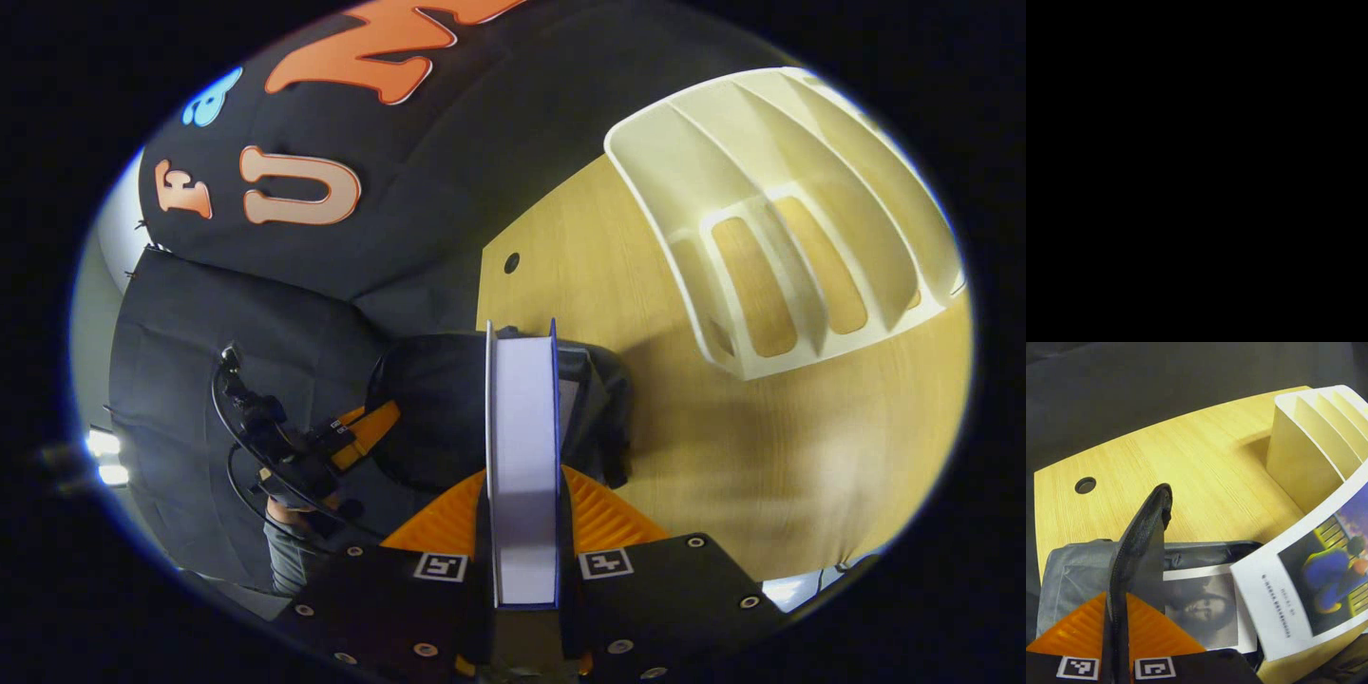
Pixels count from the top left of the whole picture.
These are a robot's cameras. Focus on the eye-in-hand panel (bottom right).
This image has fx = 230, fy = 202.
the point at [1210, 343] depth from viewpoint (centimetres): 46.8
the schoolbag at [1073, 579] depth value (centimetres): 33.5
depth reading for the wooden table at [1199, 462] (centimetres): 55.5
camera depth of the point at [1254, 486] (centimetres): 51.7
nearer of the point at [1279, 531] and the point at [1133, 546]: point at [1133, 546]
